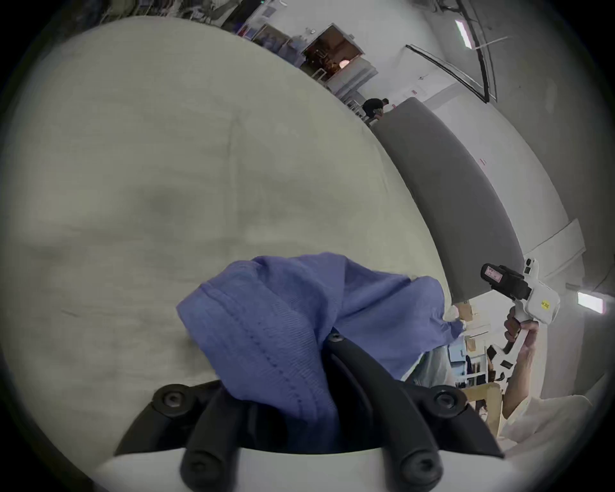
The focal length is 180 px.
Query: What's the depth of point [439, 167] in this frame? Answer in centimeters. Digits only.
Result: 86.3
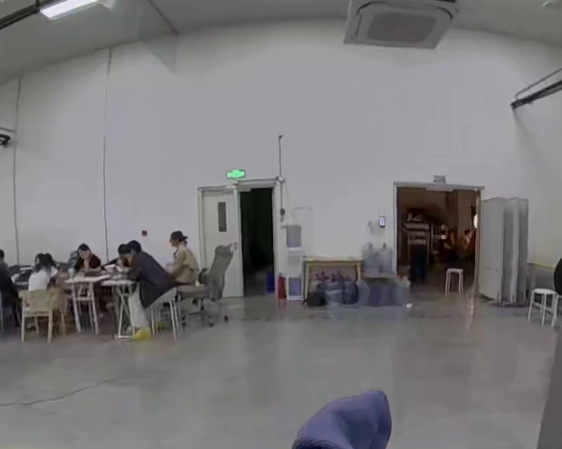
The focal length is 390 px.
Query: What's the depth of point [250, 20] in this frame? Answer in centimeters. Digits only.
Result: 673.7
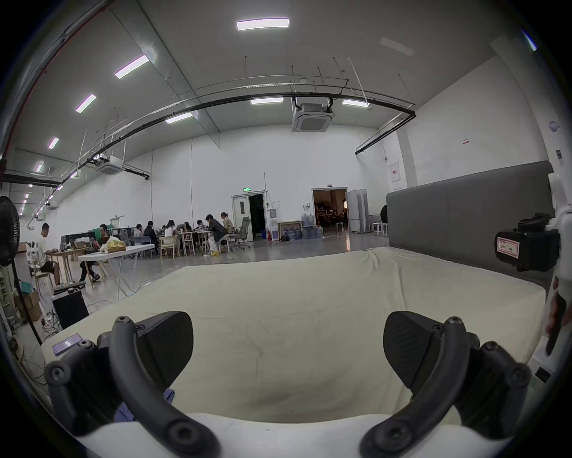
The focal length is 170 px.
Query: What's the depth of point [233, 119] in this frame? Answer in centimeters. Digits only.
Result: 588.4
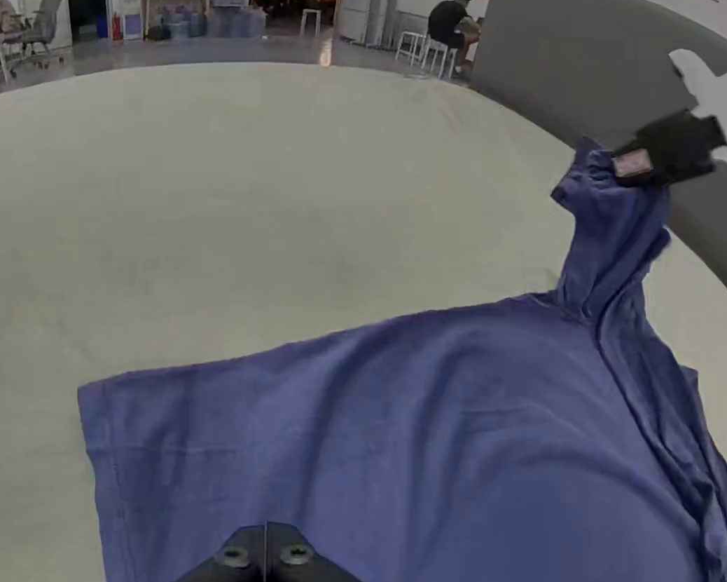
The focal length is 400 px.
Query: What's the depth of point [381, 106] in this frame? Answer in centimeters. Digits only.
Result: 82.2
